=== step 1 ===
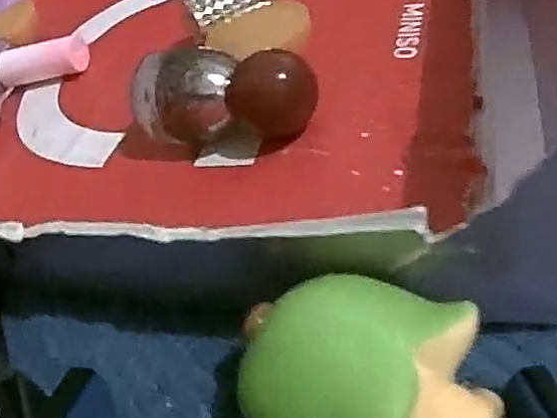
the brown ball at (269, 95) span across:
27 millimetres
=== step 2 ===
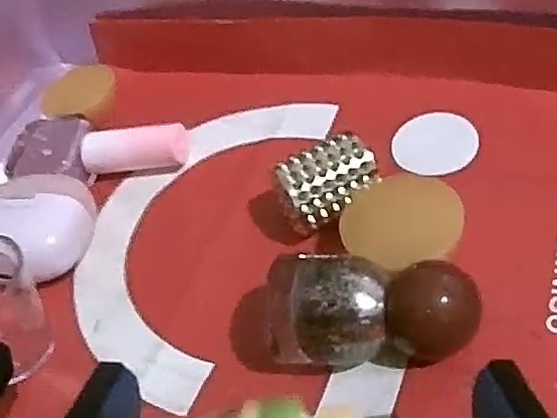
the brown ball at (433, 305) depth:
153 millimetres
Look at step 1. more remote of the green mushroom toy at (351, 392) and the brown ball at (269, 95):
the brown ball
